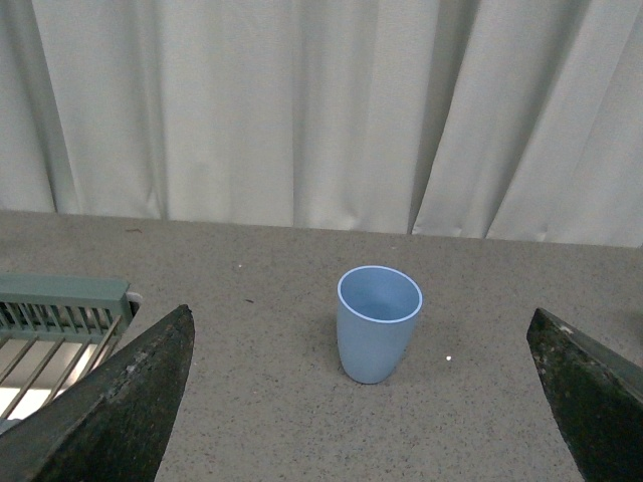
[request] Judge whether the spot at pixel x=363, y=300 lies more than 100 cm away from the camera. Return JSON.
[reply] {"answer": false}
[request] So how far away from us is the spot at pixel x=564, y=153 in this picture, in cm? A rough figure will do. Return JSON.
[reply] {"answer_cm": 56}
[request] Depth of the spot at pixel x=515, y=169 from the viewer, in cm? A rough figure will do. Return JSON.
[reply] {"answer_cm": 60}
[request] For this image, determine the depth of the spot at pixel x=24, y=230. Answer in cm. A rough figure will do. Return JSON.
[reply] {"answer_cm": 61}
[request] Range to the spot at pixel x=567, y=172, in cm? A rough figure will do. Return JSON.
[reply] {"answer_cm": 58}
